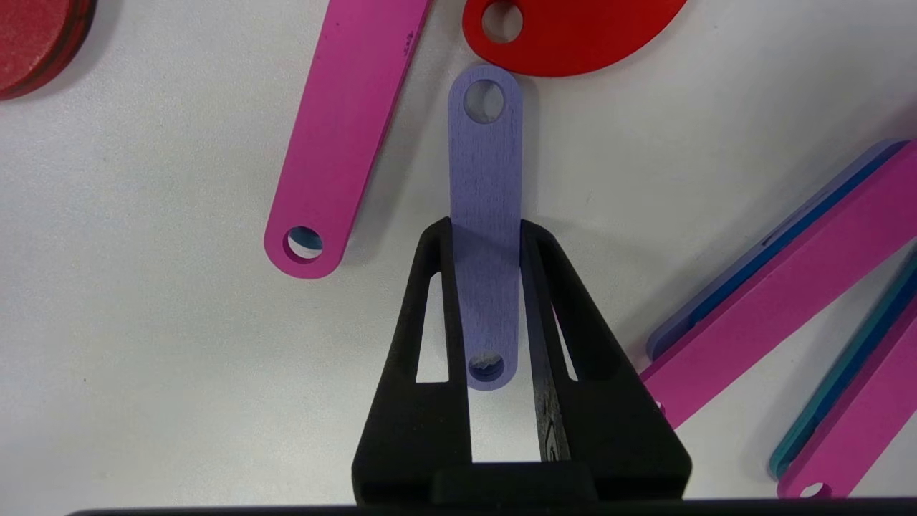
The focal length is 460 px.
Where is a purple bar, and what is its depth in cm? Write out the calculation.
Pixel: (484, 215)
Edges: (485, 64), (485, 390)
Size in pixels = 390 - 64 = 326 px
Real size ~ 8.5 cm
Distance from the camera = focal length * real size / size in pixels = 460 * 8.5 / 326 = 12.0 cm
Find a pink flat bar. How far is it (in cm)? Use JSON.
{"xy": [343, 129], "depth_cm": 10.6}
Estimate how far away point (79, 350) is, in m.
0.133
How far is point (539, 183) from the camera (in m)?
0.122
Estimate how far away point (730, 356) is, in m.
0.127
